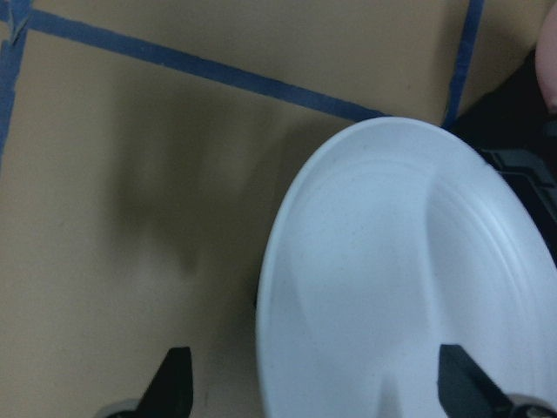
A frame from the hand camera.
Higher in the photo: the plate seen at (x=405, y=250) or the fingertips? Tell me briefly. In the photo, the plate seen at (x=405, y=250) appears higher than the fingertips.
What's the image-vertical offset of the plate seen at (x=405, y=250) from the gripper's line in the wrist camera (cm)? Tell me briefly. Just 3.1 centimetres up.
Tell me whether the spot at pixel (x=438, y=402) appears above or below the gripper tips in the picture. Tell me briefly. The spot at pixel (x=438, y=402) appears below the gripper tips in the picture.
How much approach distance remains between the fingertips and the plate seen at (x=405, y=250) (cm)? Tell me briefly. Estimated 5.5 centimetres.
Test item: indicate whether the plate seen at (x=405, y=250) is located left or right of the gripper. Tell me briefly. My answer: right.
